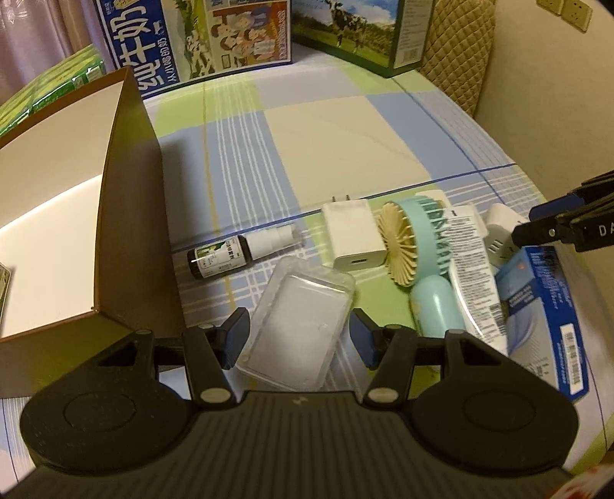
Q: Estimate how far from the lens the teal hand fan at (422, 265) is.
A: 6.9 inches
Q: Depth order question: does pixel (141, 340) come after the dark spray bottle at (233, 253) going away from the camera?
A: No
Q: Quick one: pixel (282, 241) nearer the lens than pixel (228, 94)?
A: Yes
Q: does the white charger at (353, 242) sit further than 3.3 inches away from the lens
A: Yes
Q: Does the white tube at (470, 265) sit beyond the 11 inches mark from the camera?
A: No
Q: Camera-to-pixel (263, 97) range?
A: 14.1 inches
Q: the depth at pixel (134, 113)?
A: 7.7 inches
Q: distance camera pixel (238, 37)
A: 13.6 inches
